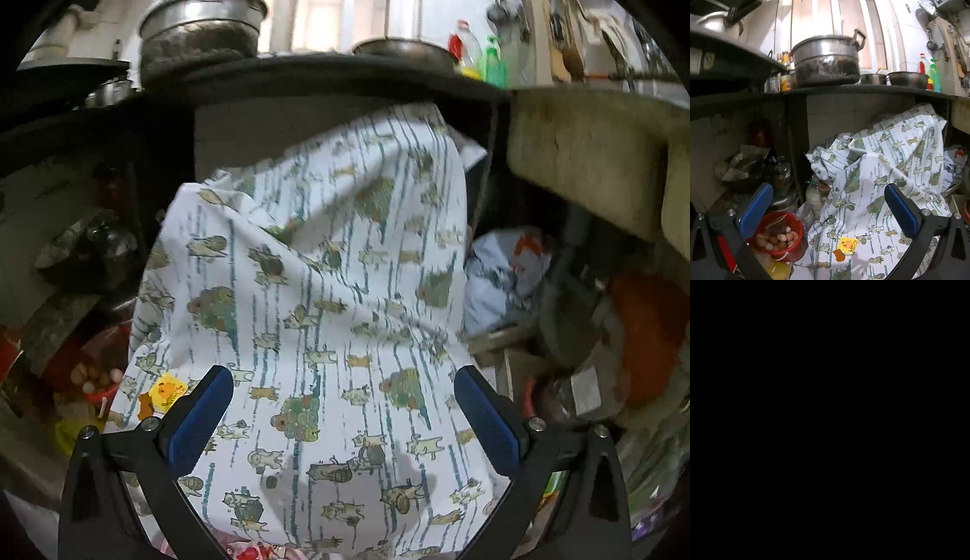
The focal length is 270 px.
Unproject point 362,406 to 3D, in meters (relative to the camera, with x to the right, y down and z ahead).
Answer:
(0.025, 0.163, 0.346)

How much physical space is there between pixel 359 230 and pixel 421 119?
23.7 centimetres

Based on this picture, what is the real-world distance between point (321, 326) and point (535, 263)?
18.19 inches

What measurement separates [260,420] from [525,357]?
618 millimetres

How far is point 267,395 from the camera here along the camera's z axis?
0.348 meters

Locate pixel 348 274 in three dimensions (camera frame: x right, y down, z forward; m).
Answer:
(0.005, -0.025, 0.441)

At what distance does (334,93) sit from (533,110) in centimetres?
51.6

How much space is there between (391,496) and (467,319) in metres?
0.420

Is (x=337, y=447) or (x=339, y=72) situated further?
(x=339, y=72)

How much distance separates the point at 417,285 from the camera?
47.0 cm

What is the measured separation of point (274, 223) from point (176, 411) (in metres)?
0.322

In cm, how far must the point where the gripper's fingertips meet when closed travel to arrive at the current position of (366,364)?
29.6

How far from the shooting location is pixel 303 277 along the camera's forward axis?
327 mm

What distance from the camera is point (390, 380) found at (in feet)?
1.274

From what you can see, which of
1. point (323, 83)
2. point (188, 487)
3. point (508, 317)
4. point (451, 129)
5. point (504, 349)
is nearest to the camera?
point (188, 487)

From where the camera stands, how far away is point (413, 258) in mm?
458

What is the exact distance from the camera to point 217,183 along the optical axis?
16.66 inches

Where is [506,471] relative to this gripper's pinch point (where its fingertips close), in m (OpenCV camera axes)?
(0.049, 0.020, -0.073)

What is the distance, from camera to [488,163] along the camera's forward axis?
415 mm

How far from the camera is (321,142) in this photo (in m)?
0.430

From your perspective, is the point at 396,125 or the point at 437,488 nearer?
the point at 437,488

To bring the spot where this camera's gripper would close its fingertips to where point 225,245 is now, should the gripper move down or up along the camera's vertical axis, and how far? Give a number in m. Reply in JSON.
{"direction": "up", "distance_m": 0.091}

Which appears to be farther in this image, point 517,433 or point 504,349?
point 504,349

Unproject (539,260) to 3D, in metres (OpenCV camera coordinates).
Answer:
(0.415, -0.064, 0.453)

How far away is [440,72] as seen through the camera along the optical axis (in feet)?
0.964

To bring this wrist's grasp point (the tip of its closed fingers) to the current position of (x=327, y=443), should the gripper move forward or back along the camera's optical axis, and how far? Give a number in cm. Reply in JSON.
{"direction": "forward", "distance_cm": 16.5}

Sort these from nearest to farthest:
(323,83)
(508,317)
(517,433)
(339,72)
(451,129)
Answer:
(517,433)
(339,72)
(451,129)
(323,83)
(508,317)
